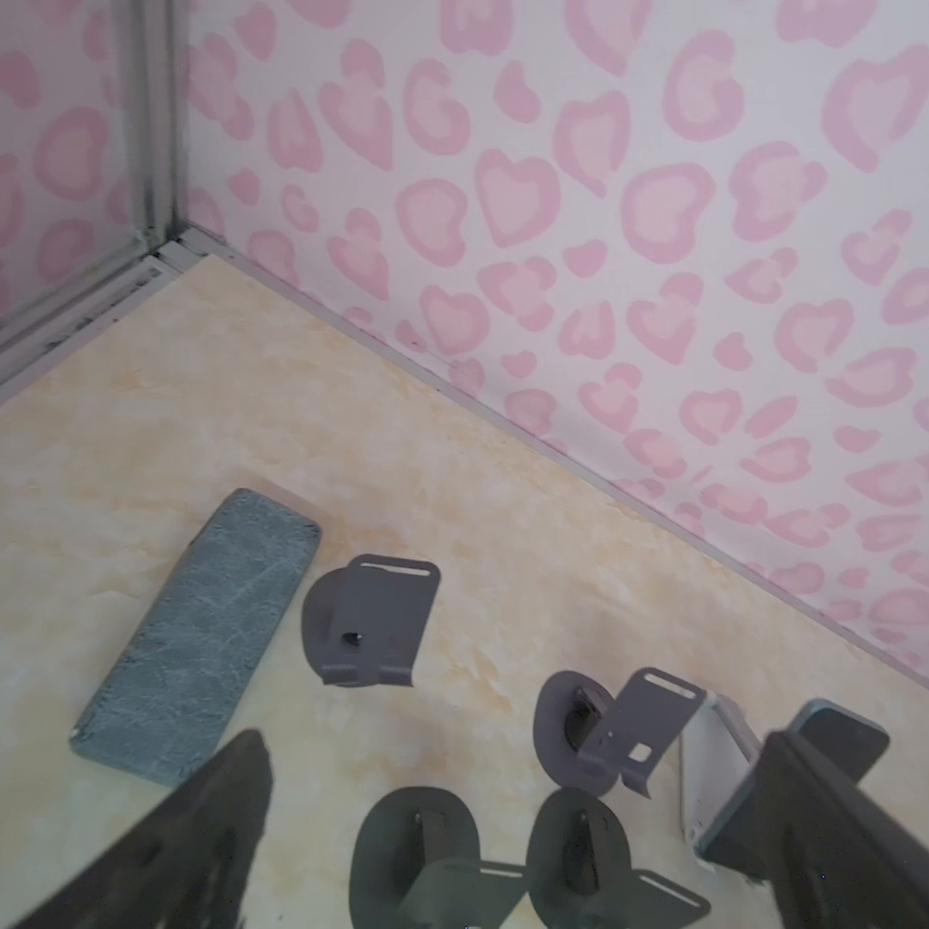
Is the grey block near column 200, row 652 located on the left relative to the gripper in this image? yes
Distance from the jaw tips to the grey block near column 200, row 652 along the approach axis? 6.3 inches
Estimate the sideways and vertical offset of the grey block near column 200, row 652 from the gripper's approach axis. 7.1 inches left / 5.5 inches down
